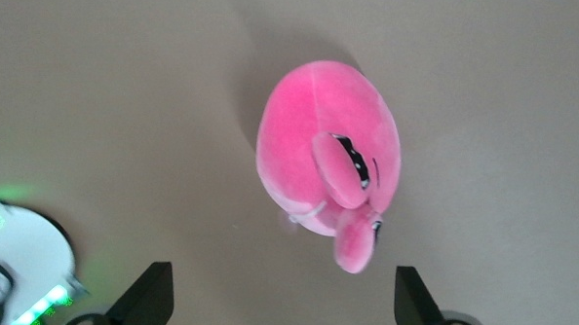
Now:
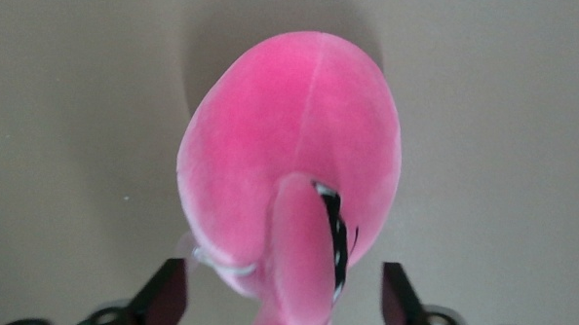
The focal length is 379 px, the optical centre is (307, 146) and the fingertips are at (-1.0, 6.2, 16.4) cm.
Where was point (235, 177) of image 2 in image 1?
[293, 157]
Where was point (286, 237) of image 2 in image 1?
[323, 158]
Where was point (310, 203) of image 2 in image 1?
[331, 143]
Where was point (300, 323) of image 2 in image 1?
[347, 197]
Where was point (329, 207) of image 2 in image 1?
[343, 143]
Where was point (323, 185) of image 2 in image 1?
[336, 134]
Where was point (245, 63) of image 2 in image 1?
[274, 97]
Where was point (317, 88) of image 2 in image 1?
[317, 92]
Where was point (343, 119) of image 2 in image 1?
[338, 102]
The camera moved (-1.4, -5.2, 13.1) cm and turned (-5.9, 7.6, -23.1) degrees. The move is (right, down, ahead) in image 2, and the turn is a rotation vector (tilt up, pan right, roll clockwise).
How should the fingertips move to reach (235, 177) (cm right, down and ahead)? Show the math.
In image 1: (293, 157)
Lens distortion: small
Corrected for the turn = (293, 157) rotated by (5.9, -7.6, 23.1) degrees = (248, 102)
Shift in y = 102 - 177 = -75 px
Pixels from centre = 102 - 146 = -44 px
Depth = (focal length * move down - pixels from centre * move ahead) / shift = (379 * (-5.2) - (-44) * 13.1) / (-75) = (-1970.8 - (-576.4)) / (-75) = -1394.4 / (-75) = 18.6 cm
Right of the camera = (x - centre x) * depth / focal length = (235 - 307) * 18.6 / 379 = -3.5 cm
Down from the camera = (y - centre y) * depth / focal length = (177 - 146) * 18.6 / 379 = 1.5 cm
Offset = (right, down, depth) - fingertips = (-3.5, 1.5, 18.6) - (-1.0, 6.2, 16.4) = (-2.5, -4.7, 2.2) cm
Between the fingers? no
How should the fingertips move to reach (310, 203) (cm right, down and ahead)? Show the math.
In image 1: (331, 143)
Lens distortion: small
Corrected for the turn = (331, 143) rotated by (5.9, -7.6, 23.1) degrees = (289, 104)
Shift in y = 104 - 203 = -99 px
Pixels from centre = 104 - 146 = -42 px
Depth = (focal length * move down - pixels from centre * move ahead) / shift = (379 * (-5.2) - (-42) * 13.1) / (-99) = (-1970.8 - (-550.2)) / (-99) = -1420.6 / (-99) = 14.3 cm
Right of the camera = (x - centre x) * depth / focal length = (310 - 307) * 14.3 / 379 = 0.1 cm
Down from the camera = (y - centre y) * depth / focal length = (203 - 146) * 14.3 / 379 = 2.2 cm
Offset = (right, down, depth) - fingertips = (0.1, 2.2, 14.3) - (-1.0, 6.2, 16.4) = (1.1, -4.0, -2.1) cm
Between the fingers? no
